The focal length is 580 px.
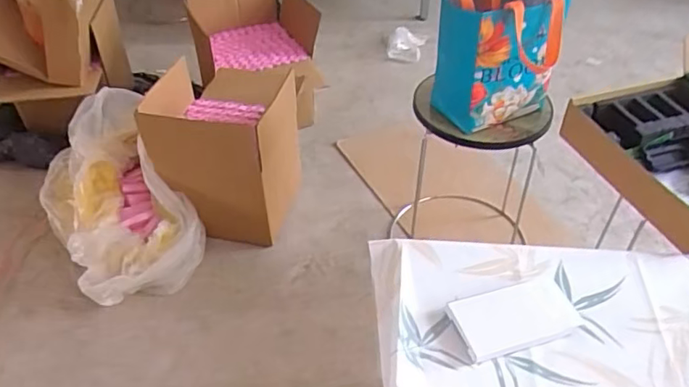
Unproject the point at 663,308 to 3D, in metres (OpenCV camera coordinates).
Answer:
(0.433, 0.156, 0.784)

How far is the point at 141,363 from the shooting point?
1.252 metres

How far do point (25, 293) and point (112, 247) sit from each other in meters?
0.275

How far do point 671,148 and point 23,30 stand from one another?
5.632 ft

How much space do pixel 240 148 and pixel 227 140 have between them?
0.107 ft

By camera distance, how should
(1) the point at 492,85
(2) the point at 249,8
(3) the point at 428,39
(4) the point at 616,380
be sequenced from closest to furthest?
(4) the point at 616,380
(1) the point at 492,85
(2) the point at 249,8
(3) the point at 428,39

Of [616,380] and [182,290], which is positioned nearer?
[616,380]

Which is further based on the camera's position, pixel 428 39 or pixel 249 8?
pixel 428 39

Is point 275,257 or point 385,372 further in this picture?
point 275,257

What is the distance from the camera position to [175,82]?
1454 millimetres

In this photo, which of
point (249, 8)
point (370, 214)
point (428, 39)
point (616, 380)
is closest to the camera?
point (616, 380)

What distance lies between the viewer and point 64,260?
144.9 centimetres

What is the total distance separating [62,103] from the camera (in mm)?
1579

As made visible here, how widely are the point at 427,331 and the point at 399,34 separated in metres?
1.640

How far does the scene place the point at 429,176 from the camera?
170.8 centimetres

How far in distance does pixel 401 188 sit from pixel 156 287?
69.5 cm

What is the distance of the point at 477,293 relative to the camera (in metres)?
0.810

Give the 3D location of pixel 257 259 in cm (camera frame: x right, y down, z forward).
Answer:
(-22.0, 16.7, 145.6)

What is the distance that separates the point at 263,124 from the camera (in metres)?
1.285

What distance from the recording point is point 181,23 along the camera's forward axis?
2169 millimetres

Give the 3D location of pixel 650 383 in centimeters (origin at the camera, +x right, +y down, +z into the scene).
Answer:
(37.5, 23.3, 70.7)

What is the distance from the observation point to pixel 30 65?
61.11 inches

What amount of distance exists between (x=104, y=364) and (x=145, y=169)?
462 mm
